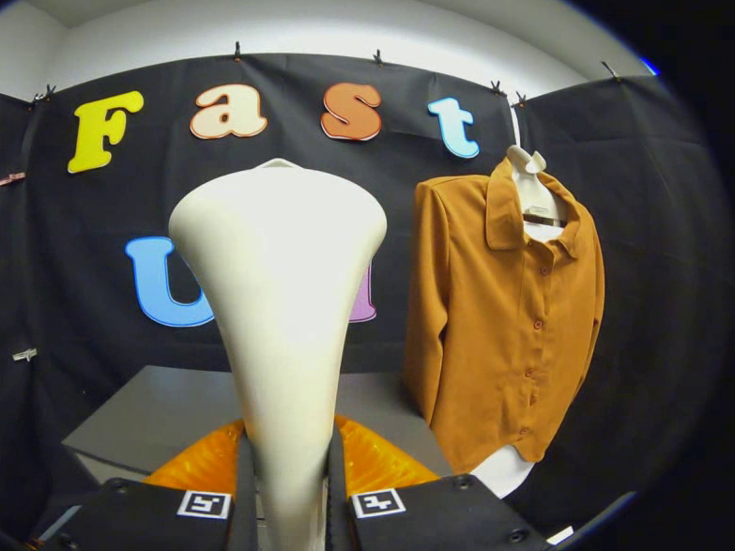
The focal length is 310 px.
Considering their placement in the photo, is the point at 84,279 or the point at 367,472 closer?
the point at 367,472

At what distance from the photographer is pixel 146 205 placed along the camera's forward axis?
0.71 metres

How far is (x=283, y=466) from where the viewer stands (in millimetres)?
93

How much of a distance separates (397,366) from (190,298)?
0.75 m

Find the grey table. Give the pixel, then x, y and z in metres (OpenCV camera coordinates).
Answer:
(164, 413), at (-0.318, 0.265, 0.374)

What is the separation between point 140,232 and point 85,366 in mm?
606

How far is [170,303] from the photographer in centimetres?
78.9

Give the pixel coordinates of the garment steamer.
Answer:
[280,310]

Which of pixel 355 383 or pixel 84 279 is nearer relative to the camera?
pixel 355 383

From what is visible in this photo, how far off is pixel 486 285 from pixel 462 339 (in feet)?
0.32

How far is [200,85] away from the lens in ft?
2.27

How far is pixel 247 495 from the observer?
0.06 meters

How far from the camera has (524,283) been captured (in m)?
0.46

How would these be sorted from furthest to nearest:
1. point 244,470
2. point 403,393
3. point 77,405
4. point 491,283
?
point 77,405
point 403,393
point 491,283
point 244,470

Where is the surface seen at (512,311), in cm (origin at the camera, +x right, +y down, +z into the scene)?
(24.2, 6.2, 46.2)

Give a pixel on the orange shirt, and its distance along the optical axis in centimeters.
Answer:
(503, 329), 46.2 centimeters

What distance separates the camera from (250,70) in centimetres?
73.9

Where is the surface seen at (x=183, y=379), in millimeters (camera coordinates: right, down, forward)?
(-343, 234, 482)

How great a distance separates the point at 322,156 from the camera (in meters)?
0.88

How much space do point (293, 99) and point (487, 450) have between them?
1.16 meters
